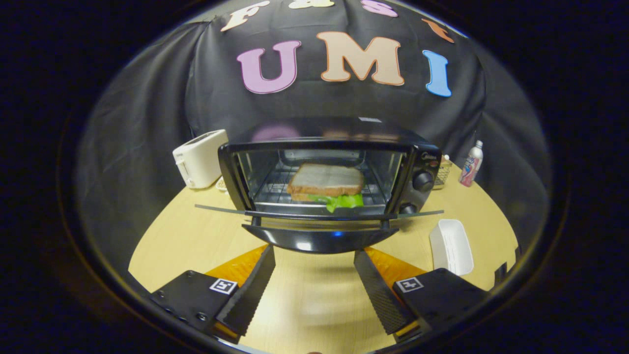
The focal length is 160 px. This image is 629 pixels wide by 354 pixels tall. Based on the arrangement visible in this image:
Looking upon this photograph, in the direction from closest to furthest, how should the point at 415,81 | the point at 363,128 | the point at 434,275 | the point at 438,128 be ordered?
the point at 434,275, the point at 363,128, the point at 415,81, the point at 438,128

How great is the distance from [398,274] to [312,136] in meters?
0.195

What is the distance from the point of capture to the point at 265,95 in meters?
0.556

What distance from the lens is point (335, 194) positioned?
0.239m

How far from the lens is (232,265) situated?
0.090 metres

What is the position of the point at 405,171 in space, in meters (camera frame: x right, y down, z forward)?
(0.123, -0.020, 0.204)

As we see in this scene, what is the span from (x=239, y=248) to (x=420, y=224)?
37.1cm

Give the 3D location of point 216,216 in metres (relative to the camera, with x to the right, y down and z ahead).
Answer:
(-0.236, 0.088, 0.313)

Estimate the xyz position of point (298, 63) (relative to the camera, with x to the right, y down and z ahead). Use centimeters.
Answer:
(-8.1, -54.9, 46.6)

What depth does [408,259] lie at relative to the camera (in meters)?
0.222

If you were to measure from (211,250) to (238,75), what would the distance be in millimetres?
752

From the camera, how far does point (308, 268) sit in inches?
8.81

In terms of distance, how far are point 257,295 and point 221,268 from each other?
33mm

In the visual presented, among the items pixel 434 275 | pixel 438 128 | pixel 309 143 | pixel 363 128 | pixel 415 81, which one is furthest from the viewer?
pixel 438 128

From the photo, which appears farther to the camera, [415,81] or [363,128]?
[415,81]

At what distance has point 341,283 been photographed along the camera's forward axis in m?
0.199

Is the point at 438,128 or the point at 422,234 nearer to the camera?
the point at 422,234

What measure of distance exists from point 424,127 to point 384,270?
0.786m

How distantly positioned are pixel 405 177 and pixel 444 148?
0.725 meters

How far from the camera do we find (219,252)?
0.235 metres

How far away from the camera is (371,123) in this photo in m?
0.292

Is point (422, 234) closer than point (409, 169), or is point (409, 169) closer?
point (409, 169)

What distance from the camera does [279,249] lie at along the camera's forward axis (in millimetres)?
254
